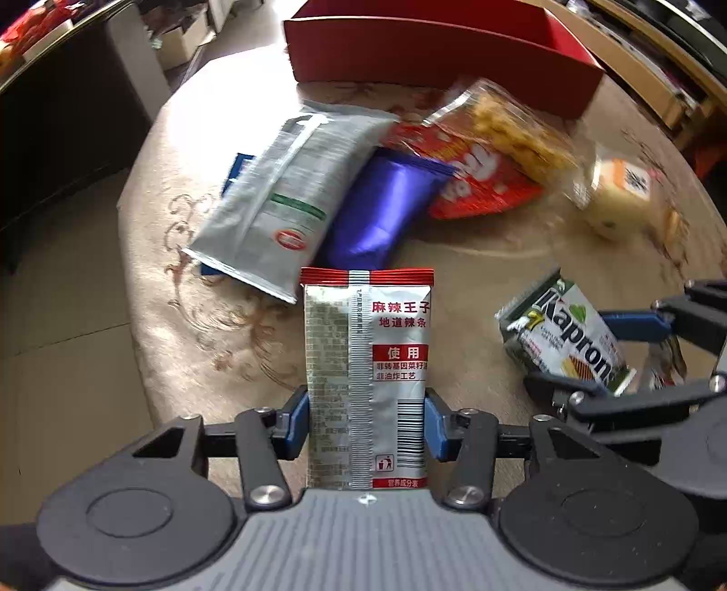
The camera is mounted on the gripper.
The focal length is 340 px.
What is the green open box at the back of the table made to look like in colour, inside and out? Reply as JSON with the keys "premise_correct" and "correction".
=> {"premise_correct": false, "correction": "The open box at the back of the table is red, not green."}
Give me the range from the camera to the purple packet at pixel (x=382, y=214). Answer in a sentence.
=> In this image, the depth of the purple packet at pixel (x=382, y=214) is roughly 171 millimeters.
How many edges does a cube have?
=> A cube has twelve edges.
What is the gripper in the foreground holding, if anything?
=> It is holding a silvery-white packet with red ends and red Chinese writing.
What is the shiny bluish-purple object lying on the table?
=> It is a sealed packet with a plain, shiny wrapper.
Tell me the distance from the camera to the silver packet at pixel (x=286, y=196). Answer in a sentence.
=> Measured from the camera, the silver packet at pixel (x=286, y=196) is 162 millimeters away.
